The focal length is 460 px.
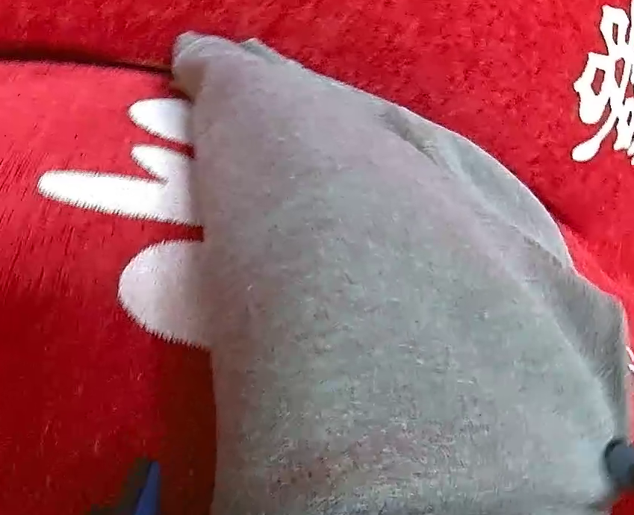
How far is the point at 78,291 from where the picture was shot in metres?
0.141

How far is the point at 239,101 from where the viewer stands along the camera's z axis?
0.661 feet

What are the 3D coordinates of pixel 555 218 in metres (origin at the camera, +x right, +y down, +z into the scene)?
(0.272, -0.056, 0.476)

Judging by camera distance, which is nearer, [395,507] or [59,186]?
[395,507]

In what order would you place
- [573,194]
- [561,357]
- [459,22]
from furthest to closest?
[573,194] → [459,22] → [561,357]

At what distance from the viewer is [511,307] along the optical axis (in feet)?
0.499

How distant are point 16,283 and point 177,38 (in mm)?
199

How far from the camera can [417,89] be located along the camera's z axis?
0.324m

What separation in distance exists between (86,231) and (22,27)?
174 mm

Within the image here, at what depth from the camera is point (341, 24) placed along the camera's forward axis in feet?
0.904

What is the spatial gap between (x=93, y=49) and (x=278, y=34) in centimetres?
11.9

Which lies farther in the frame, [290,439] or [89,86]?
[89,86]

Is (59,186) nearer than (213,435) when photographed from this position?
No

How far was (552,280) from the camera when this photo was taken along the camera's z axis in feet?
0.636

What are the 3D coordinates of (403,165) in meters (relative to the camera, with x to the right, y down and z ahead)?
(0.036, -0.039, 0.186)

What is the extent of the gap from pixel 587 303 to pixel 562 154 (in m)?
0.266

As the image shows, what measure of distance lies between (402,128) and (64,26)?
0.214 m

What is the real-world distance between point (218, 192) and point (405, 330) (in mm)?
89

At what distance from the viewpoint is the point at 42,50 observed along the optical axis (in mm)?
243

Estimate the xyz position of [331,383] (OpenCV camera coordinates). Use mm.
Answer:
(4, 30, 107)

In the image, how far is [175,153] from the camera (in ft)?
0.739

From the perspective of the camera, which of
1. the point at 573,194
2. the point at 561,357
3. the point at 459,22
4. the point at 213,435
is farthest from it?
the point at 573,194

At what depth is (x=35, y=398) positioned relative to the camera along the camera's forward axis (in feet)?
0.357
